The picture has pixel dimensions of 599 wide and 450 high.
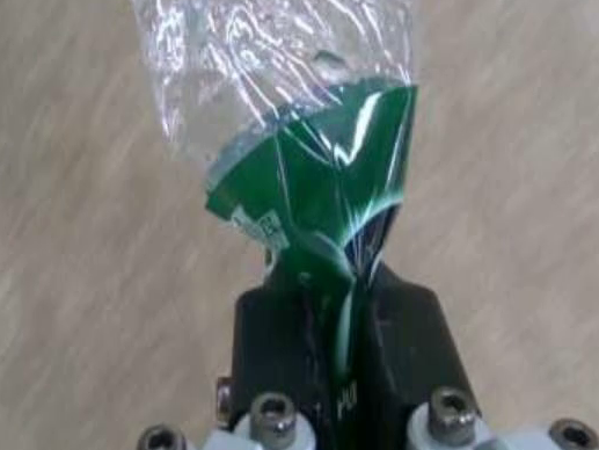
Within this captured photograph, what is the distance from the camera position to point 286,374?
0.330 feet

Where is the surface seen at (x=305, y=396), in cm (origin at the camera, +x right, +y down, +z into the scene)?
(0.1, 2.2, 9.6)

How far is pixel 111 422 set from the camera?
226mm

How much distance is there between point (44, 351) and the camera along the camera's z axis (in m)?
0.220

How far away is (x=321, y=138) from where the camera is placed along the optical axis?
0.112m

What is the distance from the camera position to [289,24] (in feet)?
0.411

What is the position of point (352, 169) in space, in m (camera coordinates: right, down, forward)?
(0.010, -0.008, 0.113)

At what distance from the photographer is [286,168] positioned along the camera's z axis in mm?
112

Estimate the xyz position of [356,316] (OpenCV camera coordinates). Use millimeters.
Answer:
(12, 14, 117)

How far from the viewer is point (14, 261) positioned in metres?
0.224

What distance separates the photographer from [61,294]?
0.229 metres

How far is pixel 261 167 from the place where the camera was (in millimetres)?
113
